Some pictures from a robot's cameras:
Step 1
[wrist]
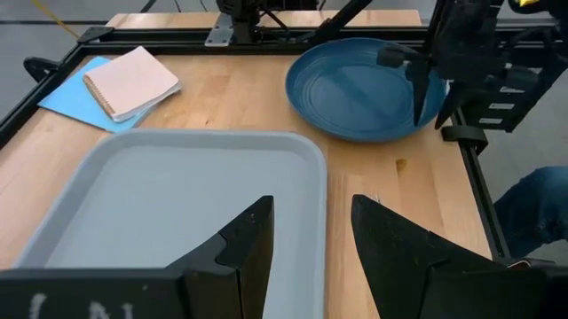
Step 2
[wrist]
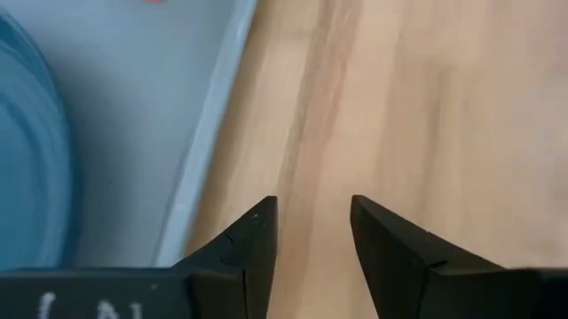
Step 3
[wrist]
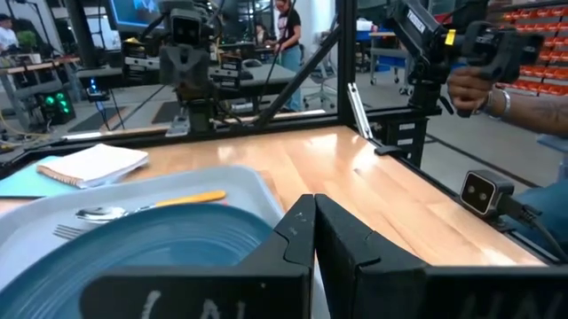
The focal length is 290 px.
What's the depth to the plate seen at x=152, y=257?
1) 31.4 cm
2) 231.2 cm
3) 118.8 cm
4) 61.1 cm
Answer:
1
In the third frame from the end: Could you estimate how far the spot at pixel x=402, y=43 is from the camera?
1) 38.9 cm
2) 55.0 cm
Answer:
2
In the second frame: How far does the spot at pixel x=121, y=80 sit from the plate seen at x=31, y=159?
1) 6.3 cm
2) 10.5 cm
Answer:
1
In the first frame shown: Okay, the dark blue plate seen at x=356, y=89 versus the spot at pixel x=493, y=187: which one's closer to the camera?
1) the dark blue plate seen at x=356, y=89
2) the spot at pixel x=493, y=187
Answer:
1
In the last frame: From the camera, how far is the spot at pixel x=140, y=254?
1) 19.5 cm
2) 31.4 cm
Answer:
2
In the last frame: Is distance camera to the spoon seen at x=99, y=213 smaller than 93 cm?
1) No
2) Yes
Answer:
2
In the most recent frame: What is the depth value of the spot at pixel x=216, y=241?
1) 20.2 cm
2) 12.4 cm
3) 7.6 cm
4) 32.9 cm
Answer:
4
